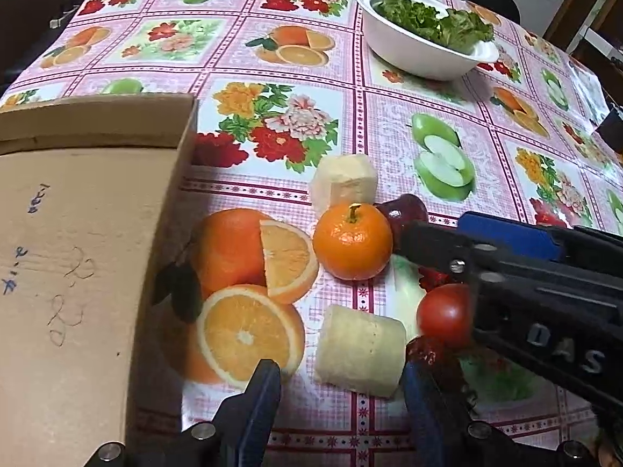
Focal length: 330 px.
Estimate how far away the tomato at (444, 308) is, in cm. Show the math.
True size ~ 2.6 cm
Edges: (444, 285), (444, 344)
Size in the image = 344 - 285 = 59 px
Distance = focal length * true size / size in the image = 330 * 2.6 / 59 = 14.5 cm
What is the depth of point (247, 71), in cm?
21.8
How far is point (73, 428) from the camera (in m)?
0.094
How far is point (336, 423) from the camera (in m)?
0.131
